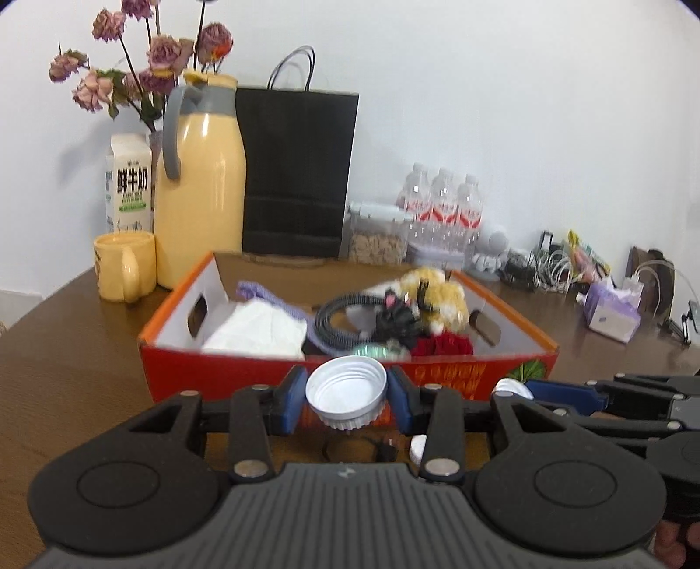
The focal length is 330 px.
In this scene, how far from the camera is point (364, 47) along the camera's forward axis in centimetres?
54.7

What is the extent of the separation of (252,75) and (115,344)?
0.565m

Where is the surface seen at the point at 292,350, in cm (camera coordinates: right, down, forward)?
(-4.4, 4.6, 25.4)

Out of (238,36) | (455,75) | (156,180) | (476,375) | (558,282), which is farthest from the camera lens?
(558,282)

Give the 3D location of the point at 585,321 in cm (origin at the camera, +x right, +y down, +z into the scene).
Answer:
(47.2, 5.8, 52.5)

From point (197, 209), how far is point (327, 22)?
500mm

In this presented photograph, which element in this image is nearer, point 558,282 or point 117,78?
point 117,78

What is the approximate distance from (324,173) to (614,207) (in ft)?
3.061

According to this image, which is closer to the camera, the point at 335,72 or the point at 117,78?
the point at 117,78

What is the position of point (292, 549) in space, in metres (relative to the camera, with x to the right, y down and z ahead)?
(-0.008, 0.039, 0.038)

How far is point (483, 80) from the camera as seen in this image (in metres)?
0.599

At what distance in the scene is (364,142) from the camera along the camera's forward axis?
2.072 feet

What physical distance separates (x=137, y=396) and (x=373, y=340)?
0.667 feet

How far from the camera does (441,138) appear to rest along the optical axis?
2.120 ft

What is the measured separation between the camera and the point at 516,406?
85mm

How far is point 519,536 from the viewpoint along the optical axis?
36mm

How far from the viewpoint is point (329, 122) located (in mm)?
505

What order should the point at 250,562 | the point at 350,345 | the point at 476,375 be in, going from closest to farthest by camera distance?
1. the point at 250,562
2. the point at 476,375
3. the point at 350,345

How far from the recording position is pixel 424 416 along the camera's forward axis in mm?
96

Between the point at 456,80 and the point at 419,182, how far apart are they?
27.0 cm

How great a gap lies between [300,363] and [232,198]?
326mm

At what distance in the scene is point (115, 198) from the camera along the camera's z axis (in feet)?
1.363

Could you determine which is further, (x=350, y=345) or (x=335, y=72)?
(x=335, y=72)
